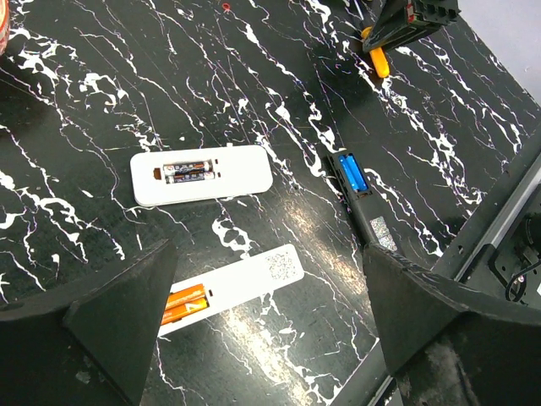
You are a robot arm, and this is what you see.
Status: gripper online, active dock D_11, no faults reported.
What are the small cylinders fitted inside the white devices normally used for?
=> Powering small electronic devices.
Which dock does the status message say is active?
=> The active dock is D_11.
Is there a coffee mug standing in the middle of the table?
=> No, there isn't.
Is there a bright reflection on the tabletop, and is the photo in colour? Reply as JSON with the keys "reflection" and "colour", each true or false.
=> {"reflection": true, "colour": true}
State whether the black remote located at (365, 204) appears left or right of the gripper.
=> right
